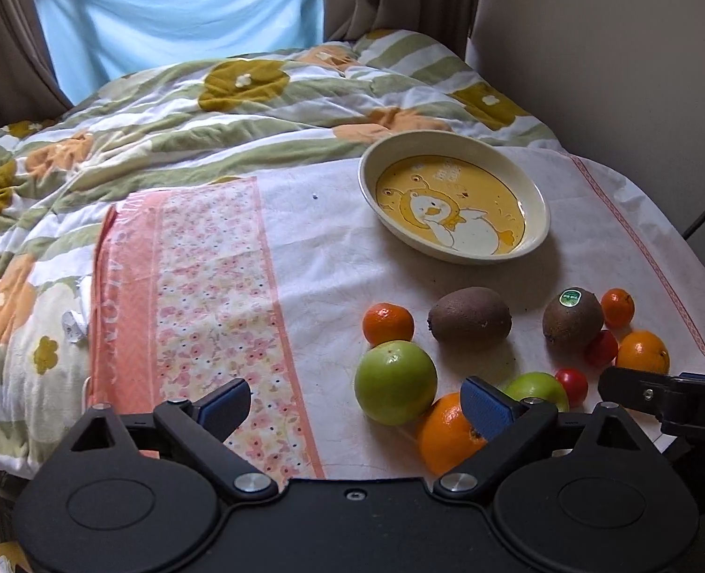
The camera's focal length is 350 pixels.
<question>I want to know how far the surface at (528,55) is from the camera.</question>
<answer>Approx. 0.934 m.</answer>
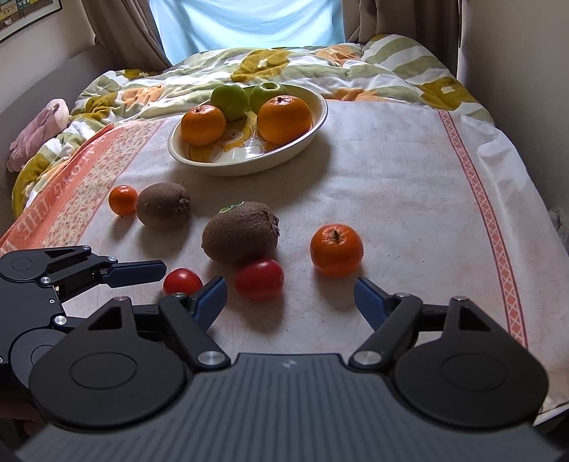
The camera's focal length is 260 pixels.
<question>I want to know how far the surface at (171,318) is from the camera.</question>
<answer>Approx. 0.073 m.</answer>
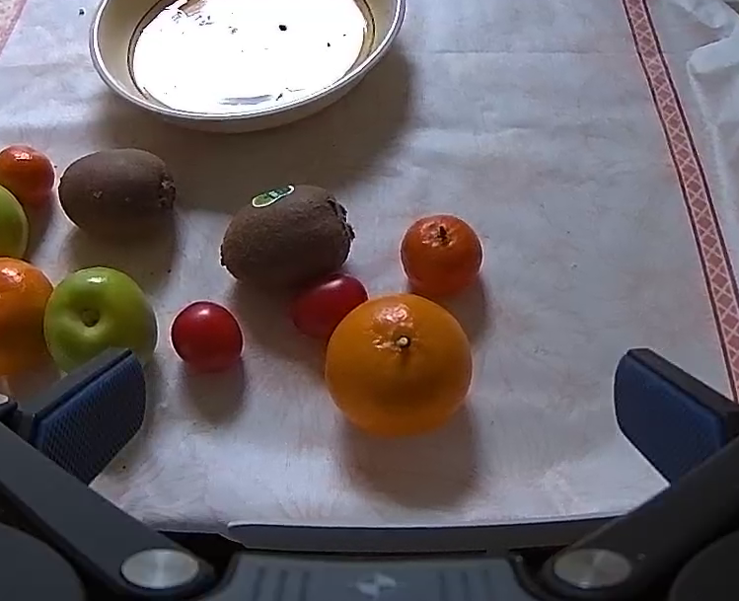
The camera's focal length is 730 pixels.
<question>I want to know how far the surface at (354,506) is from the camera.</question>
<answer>Approx. 0.314 m.</answer>
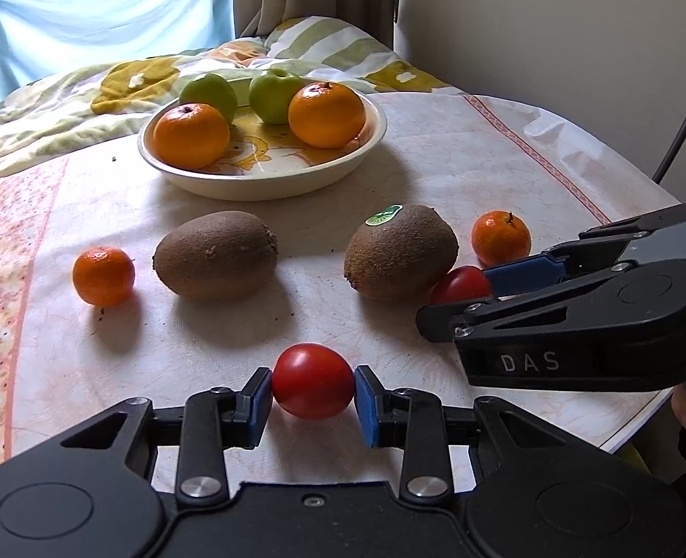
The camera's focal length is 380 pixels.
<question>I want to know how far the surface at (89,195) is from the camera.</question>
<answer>Approx. 0.263 m.</answer>
